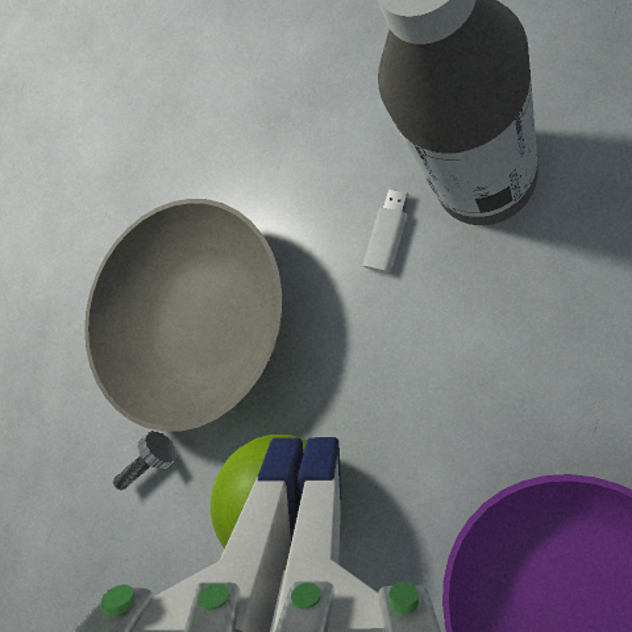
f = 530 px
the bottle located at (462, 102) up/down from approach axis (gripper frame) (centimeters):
up by 9.0
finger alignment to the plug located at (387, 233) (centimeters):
right by 2.2, up by 2.6
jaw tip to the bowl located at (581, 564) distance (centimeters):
18.5
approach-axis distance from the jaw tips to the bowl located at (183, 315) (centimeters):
21.6
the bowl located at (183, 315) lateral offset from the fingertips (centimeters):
left by 11.1
